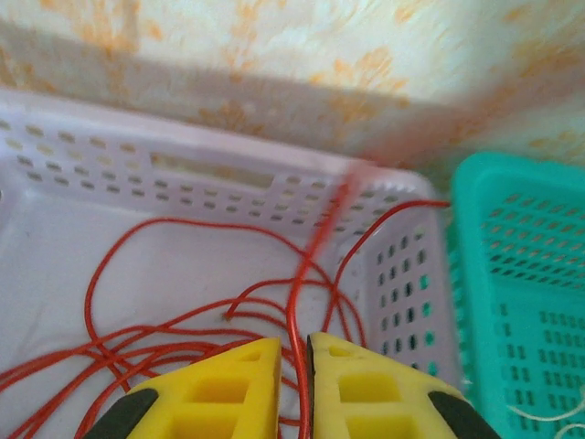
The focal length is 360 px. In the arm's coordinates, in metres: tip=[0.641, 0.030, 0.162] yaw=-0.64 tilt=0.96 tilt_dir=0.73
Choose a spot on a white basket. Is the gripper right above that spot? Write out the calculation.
White basket: pixel (88, 171)
Going straight down, the gripper lands at: (231, 383)
Offset right in the image ≈ -0.094 m
Offset up in the image ≈ 0.107 m
Image right, in the arm's axes = (cos(yaw), sin(yaw)) = (cos(-0.64), sin(-0.64)) = (0.802, -0.597)
Image up, in the arm's axes = (-sin(yaw), cos(yaw)) = (0.597, 0.802)
Move = offset right × image right + offset up × image up = -0.094 × (0.802, -0.597) + 0.107 × (0.597, 0.802) = (-0.012, 0.142) m
Target = tip + move = (0.641, 0.030) + (-0.012, 0.142) = (0.629, 0.172) m
Distance to move = √((-0.012)² + 0.142²) = 0.143 m
Lined up (within 0.02 m)? 0.143 ≥ 0.02, so no
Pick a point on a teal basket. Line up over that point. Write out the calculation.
Teal basket: pixel (516, 232)
Going straight down, the gripper lands at: (231, 383)
Offset right in the image ≈ 0.172 m
Offset up in the image ≈ 0.088 m
Image right, in the arm's axes = (cos(yaw), sin(yaw)) = (cos(-0.64), sin(-0.64)) = (0.802, -0.597)
Image up, in the arm's axes = (-sin(yaw), cos(yaw)) = (0.597, 0.802)
Move = offset right × image right + offset up × image up = 0.172 × (0.802, -0.597) + 0.088 × (0.597, 0.802) = (0.190, -0.032) m
Target = tip + move = (0.641, 0.030) + (0.190, -0.032) = (0.831, -0.002) m
Distance to move = √(0.190² + (-0.032)²) = 0.193 m
Lined up before moving (within 0.02 m)? 0.193 ≥ 0.02, so no
